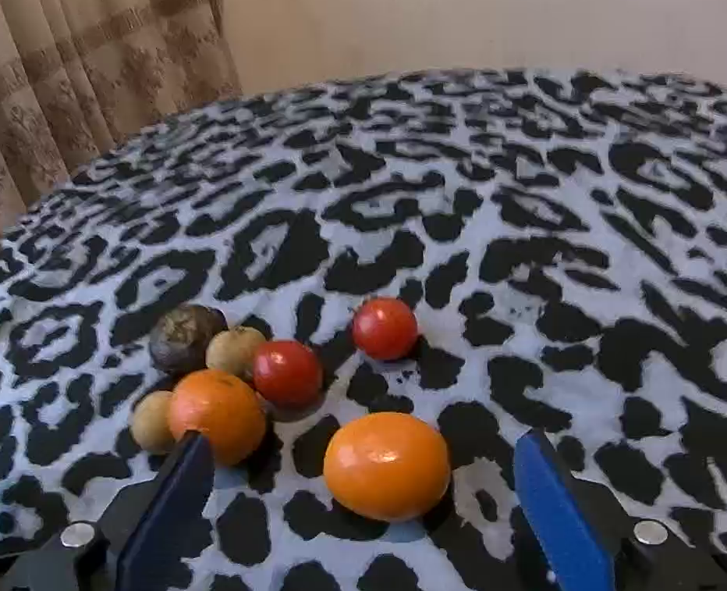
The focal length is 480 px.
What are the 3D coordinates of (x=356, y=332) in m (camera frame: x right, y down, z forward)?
(-0.003, 0.016, 0.204)

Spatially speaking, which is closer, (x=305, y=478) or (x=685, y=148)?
(x=305, y=478)

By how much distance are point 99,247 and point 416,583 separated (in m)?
0.320

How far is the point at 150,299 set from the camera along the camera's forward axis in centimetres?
27.1

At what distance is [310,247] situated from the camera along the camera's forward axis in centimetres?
27.1

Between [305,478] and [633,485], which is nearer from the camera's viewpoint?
[633,485]

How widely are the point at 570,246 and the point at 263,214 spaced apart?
18.7 cm

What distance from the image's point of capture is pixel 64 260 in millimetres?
317

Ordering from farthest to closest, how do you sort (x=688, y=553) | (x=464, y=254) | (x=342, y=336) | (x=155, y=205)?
(x=155, y=205)
(x=464, y=254)
(x=342, y=336)
(x=688, y=553)

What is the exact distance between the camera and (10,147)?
582 mm

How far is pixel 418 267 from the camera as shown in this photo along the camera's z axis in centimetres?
24.4

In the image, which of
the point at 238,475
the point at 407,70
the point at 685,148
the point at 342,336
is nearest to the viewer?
the point at 238,475

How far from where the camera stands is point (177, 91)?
45.68 inches

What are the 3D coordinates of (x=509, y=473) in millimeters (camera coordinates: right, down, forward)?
(52, 63, 157)

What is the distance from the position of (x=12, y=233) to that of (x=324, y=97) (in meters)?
0.343

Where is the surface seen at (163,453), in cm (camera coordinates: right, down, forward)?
(-8.5, 6.7, 18.4)

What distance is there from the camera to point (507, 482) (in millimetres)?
154

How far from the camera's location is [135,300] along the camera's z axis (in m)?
0.273

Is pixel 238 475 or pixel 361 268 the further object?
pixel 361 268

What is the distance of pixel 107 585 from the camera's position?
0.061m

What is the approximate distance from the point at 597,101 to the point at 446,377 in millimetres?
319

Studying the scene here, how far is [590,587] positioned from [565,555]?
0.041 feet

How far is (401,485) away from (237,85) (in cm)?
132.6
